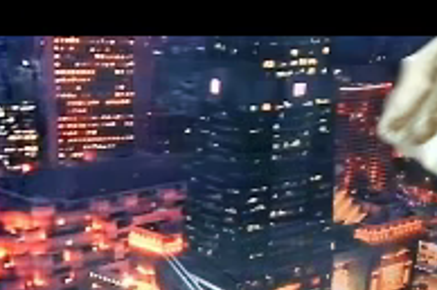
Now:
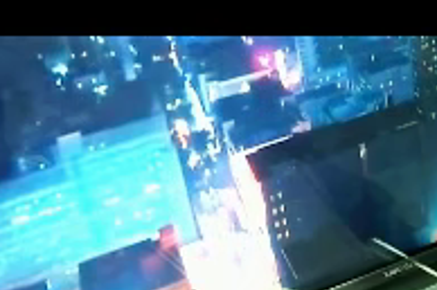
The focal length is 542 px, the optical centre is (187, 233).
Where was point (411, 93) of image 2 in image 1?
out of view
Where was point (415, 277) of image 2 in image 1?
out of view
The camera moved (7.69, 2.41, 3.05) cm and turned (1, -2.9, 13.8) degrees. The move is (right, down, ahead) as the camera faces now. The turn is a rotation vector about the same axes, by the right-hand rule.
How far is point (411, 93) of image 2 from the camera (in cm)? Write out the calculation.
Same point in image 1: out of view, so can't triangulate
Depth ≈ 43.9 cm
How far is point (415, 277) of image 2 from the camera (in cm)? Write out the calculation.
Same point in image 1: out of view, so can't triangulate
Depth ≈ 47.2 cm
